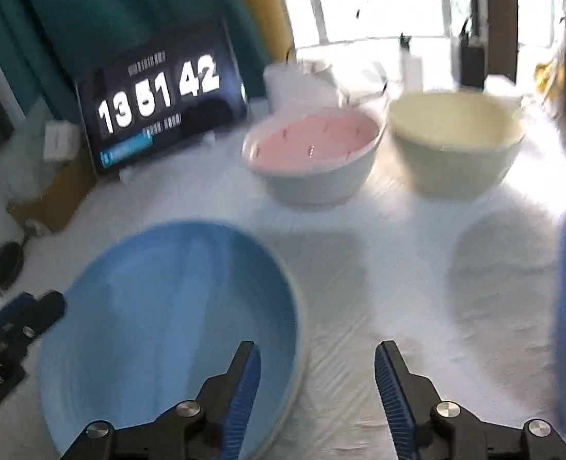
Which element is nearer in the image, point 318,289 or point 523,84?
point 318,289

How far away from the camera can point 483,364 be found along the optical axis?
145mm

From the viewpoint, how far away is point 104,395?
0.599 feet

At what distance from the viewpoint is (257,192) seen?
0.314 m

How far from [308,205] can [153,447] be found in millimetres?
219

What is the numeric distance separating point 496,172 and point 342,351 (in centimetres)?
16.5

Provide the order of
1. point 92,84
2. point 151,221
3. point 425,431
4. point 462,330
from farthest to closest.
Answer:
1. point 92,84
2. point 151,221
3. point 462,330
4. point 425,431

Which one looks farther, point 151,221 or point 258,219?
point 151,221

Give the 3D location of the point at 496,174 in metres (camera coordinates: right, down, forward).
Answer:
(0.151, -0.044, 0.190)

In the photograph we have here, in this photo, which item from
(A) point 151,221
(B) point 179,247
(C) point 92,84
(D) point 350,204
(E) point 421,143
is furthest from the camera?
(C) point 92,84

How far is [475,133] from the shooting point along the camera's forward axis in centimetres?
25.2

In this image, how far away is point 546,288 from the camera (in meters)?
0.160

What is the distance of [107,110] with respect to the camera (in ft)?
1.313

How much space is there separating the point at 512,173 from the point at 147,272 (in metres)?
0.340

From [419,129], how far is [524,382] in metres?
0.231

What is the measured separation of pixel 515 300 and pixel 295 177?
0.173m

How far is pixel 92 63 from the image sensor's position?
0.422 metres

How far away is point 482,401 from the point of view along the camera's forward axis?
13.0 cm

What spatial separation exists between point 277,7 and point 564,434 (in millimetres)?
526

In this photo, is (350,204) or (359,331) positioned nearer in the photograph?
(359,331)

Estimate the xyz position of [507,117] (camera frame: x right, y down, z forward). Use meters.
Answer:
(0.190, -0.105, 0.213)

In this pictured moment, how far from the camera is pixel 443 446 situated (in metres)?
0.055

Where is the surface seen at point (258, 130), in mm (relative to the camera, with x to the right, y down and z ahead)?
(-24, -93, 288)
